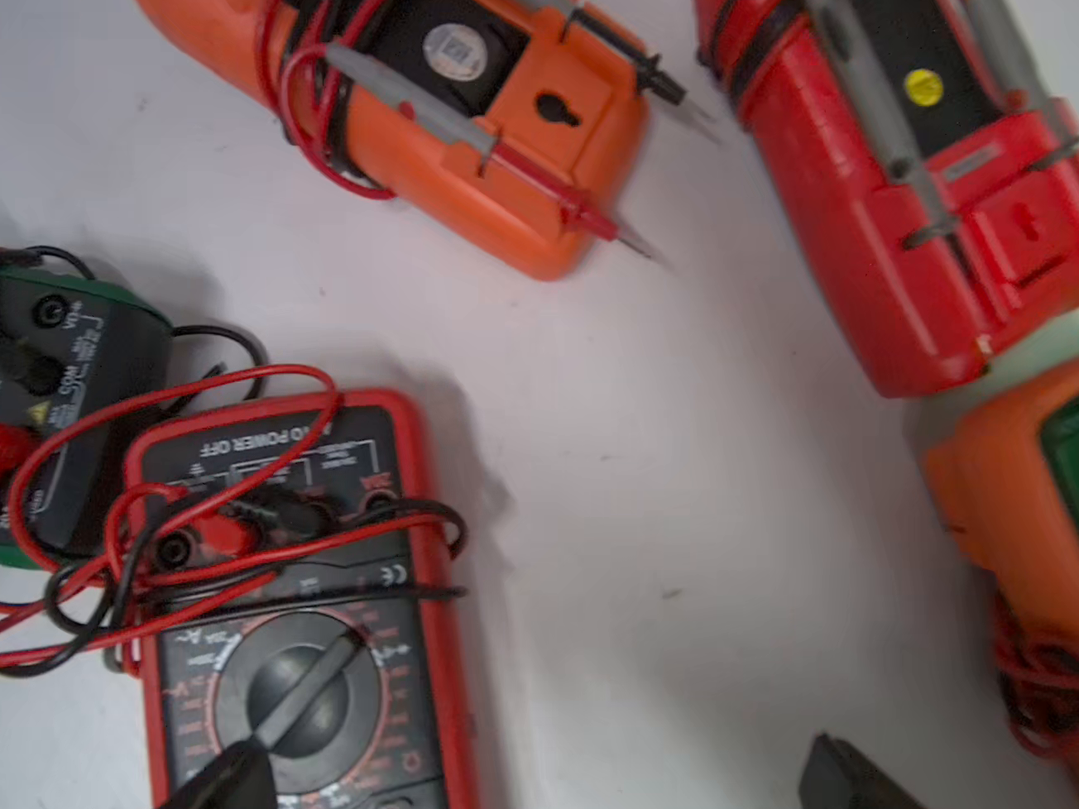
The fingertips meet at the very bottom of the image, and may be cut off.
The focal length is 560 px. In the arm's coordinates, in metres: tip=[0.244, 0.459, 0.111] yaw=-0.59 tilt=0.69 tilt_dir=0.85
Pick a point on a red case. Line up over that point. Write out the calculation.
Red case: at (323, 648)
Spot straight below the gripper: (505, 677)
Offset right in the image ≈ -0.052 m
Offset up in the image ≈ 0.012 m
Image right, in the arm's axes = (cos(yaw), sin(yaw)) = (cos(-0.59), sin(-0.59)) = (0.831, -0.556)
Image up, in the arm's axes = (-sin(yaw), cos(yaw)) = (0.556, 0.831)
Move = offset right · image right + offset up · image up = -0.052 · (0.831, -0.556) + 0.012 · (0.556, 0.831) = (-0.037, 0.039) m
New position = tip + move = (0.244, 0.459) + (-0.037, 0.039) = (0.207, 0.498) m
Length of the move = √((-0.037)² + 0.039²) = 0.054 m
Lined up before the move (within 0.02 m)? 0.054 ≥ 0.02, so no
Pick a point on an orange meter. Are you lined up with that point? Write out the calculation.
Orange meter: at (1025, 510)
Spot straight below the gripper: (505, 677)
Offset right in the image ≈ 0.154 m
Offset up in the image ≈ 0.051 m
Image right, in the arm's axes = (cos(yaw), sin(yaw)) = (cos(-0.59), sin(-0.59)) = (0.831, -0.556)
Image up, in the arm's axes = (-sin(yaw), cos(yaw)) = (0.556, 0.831)
Move = offset right · image right + offset up · image up = 0.154 · (0.831, -0.556) + 0.051 · (0.556, 0.831) = (0.156, -0.043) m
New position = tip + move = (0.244, 0.459) + (0.156, -0.043) = (0.400, 0.416) m
Length of the move = √(0.156² + (-0.043)²) = 0.162 m
Lined up (within 0.02 m)? 0.162 ≥ 0.02, so no
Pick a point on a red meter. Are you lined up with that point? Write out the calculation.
Red meter: at (939, 216)
Spot straight below the gripper: (505, 677)
Offset right in the image ≈ 0.129 m
Offset up in the image ≈ 0.134 m
Image right, in the arm's axes = (cos(yaw), sin(yaw)) = (cos(-0.59), sin(-0.59)) = (0.831, -0.556)
Image up, in the arm's axes = (-sin(yaw), cos(yaw)) = (0.556, 0.831)
Move = offset right · image right + offset up · image up = 0.129 · (0.831, -0.556) + 0.134 · (0.556, 0.831) = (0.182, 0.040) m
New position = tip + move = (0.244, 0.459) + (0.182, 0.040) = (0.426, 0.499) m
Length of the move = √(0.182² + 0.040²) = 0.186 m
Lined up (within 0.02 m)? 0.186 ≥ 0.02, so no
